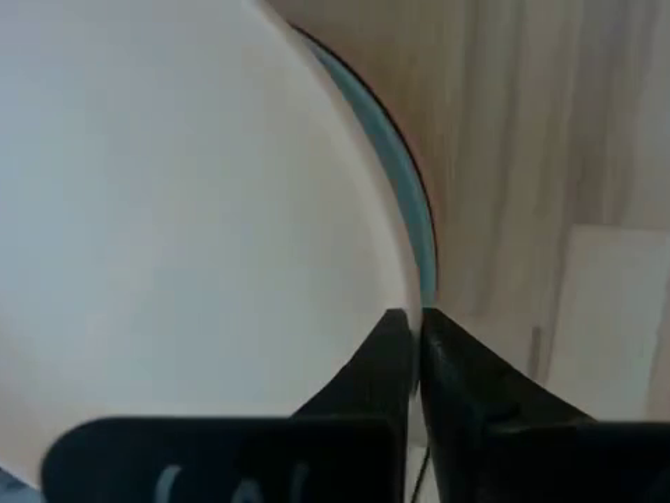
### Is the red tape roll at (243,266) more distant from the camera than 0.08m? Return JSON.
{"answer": null}

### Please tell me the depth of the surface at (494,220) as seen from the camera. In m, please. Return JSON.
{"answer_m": 0.194}

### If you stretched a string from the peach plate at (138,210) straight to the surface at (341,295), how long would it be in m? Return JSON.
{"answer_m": 0.077}

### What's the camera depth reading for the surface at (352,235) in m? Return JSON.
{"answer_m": 0.129}

